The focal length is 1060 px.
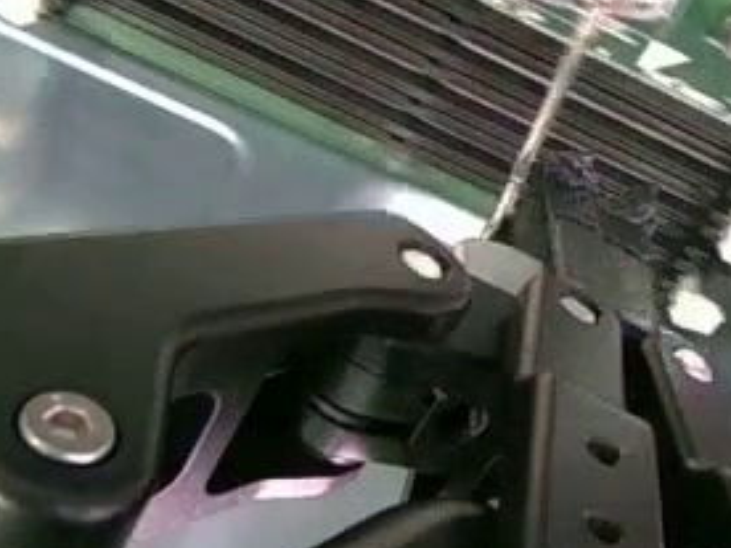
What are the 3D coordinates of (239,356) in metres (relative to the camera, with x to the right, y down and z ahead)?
(-0.011, 0.007, 0.093)

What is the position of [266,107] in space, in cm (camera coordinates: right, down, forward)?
(-2.0, -3.5, 22.5)

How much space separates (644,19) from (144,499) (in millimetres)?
149

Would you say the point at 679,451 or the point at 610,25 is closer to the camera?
the point at 679,451

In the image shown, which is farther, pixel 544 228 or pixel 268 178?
pixel 268 178

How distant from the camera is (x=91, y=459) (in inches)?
2.82

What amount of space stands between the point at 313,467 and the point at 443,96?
11.7 centimetres

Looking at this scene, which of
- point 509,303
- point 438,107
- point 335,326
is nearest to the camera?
point 335,326

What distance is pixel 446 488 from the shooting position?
0.102 meters

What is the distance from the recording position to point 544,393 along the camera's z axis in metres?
0.095

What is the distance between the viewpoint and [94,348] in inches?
3.18

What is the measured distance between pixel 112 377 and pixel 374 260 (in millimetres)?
36

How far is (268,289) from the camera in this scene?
0.315 ft

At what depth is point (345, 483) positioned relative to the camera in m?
0.114

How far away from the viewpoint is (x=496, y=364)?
4.38 inches

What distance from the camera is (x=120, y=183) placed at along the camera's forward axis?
207mm

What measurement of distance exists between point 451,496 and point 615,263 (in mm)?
54

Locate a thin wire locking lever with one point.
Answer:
[576, 46]
